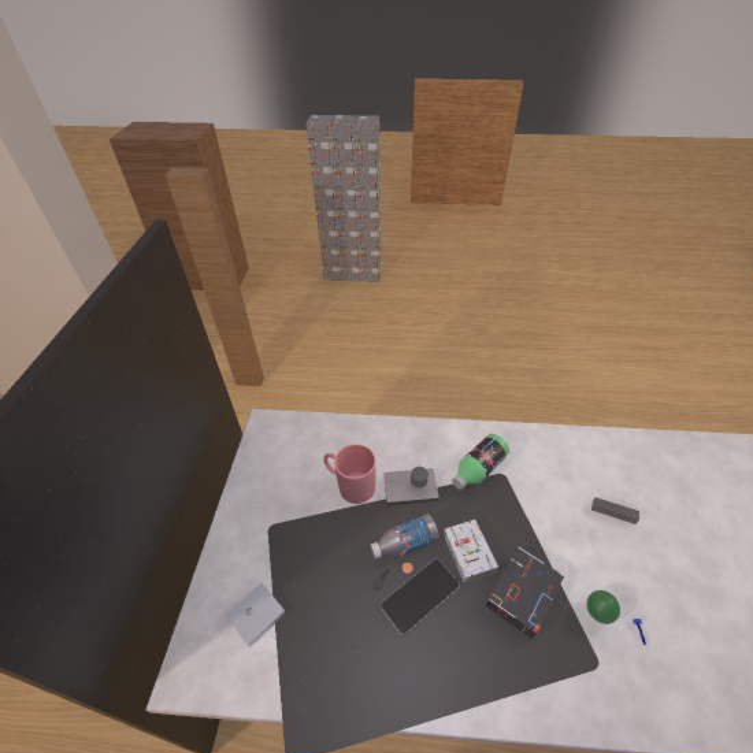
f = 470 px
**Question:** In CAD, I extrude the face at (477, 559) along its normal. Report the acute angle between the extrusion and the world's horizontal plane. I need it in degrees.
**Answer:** 90

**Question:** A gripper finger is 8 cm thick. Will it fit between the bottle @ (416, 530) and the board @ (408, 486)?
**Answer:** no

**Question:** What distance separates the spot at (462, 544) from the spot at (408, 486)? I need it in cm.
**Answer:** 17

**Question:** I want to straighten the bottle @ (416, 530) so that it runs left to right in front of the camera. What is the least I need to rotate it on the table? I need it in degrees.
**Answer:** 22

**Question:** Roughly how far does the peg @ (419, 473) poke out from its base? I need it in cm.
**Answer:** 3

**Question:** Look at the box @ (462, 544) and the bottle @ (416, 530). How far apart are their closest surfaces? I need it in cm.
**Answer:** 2

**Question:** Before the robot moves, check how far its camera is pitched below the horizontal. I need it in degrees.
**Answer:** 45

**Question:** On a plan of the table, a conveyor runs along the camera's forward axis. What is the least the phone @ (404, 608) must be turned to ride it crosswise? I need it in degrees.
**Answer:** 37

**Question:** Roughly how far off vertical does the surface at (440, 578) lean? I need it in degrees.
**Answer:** 90

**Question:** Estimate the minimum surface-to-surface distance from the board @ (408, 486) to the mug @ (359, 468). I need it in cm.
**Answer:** 2

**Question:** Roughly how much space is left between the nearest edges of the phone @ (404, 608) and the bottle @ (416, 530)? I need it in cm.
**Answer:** 3

